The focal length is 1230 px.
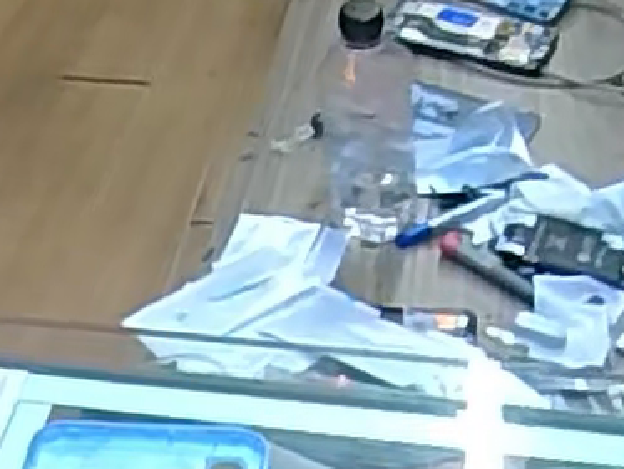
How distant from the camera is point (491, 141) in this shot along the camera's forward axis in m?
0.93

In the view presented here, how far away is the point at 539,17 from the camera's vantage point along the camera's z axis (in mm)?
1102

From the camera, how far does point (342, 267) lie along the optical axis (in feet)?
2.98

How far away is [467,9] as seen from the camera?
1.11 m

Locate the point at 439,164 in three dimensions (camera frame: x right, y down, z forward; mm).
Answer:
(97, -53, 943)

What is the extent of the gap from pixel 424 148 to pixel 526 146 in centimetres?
8.0

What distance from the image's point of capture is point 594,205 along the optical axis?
887 millimetres

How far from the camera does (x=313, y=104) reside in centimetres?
101.7

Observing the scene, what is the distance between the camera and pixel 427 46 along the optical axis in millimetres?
1086

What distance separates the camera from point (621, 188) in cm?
89.1

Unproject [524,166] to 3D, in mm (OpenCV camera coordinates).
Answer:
(159, -51, 928)

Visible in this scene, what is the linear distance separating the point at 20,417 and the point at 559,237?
0.55 metres

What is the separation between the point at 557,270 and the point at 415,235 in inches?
4.14

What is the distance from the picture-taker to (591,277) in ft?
2.82

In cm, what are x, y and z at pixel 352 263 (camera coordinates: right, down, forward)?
(2.9, 2.1, 90.7)
